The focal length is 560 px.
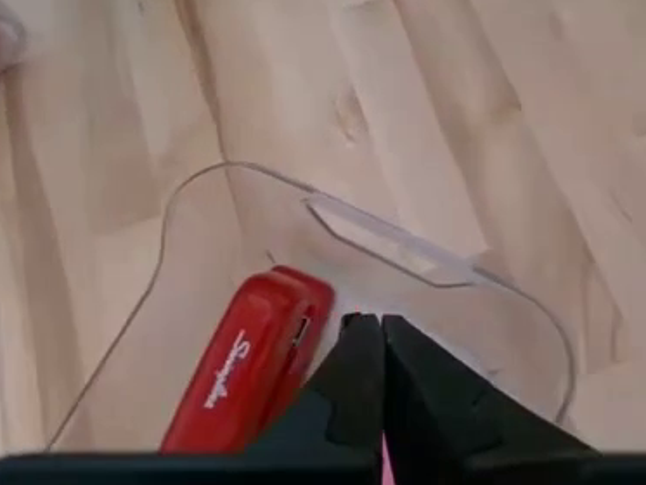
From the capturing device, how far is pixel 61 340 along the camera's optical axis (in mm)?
333

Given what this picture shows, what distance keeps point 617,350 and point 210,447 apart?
0.210 meters

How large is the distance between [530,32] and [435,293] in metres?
0.181

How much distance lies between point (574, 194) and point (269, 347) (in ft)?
0.638

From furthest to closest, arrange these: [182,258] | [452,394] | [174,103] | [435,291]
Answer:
[174,103]
[182,258]
[435,291]
[452,394]

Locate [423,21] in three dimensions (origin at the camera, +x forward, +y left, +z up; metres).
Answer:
(0.367, -0.066, 0.145)

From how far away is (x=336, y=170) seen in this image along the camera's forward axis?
13.47 inches

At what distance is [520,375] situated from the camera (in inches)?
11.46

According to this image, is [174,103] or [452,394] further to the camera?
[174,103]

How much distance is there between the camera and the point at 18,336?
33.7 centimetres

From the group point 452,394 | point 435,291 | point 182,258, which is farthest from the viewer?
point 182,258

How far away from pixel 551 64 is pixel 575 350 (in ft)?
0.576

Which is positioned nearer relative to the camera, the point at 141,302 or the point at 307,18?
the point at 141,302

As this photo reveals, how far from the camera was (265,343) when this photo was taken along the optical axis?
0.251 m

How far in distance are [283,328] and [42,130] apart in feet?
0.793

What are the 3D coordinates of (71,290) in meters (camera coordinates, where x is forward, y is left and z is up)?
(0.342, 0.153, -0.029)

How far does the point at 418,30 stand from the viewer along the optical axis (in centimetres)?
36.5

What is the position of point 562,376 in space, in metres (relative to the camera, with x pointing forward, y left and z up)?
(0.288, -0.124, -0.070)

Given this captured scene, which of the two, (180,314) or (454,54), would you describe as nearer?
(180,314)

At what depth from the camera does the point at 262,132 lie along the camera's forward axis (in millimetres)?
358

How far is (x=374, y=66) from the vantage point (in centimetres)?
36.1

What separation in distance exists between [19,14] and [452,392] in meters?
0.460

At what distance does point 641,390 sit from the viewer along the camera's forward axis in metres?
0.280
